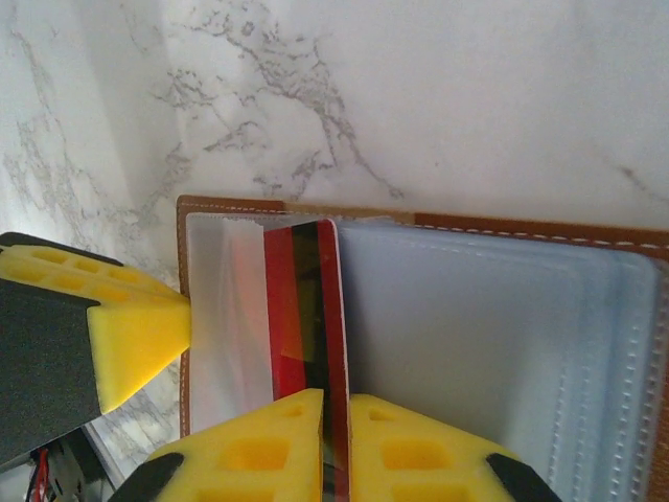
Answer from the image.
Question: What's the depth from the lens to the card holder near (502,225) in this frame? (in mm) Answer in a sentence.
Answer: Looking through the camera, the card holder near (502,225) is about 80 millimeters away.

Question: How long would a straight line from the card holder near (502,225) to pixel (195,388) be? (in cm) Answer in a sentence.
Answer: The straight-line distance between the card holder near (502,225) and pixel (195,388) is 12.5 centimeters.

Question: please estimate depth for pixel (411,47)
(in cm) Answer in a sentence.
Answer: Pixel (411,47) has a depth from the camera of 8.8 centimeters.

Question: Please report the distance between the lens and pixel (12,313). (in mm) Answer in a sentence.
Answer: The depth of pixel (12,313) is 108 millimeters.

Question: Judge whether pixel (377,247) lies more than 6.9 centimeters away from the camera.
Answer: Yes.

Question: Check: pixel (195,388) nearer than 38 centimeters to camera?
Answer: Yes.

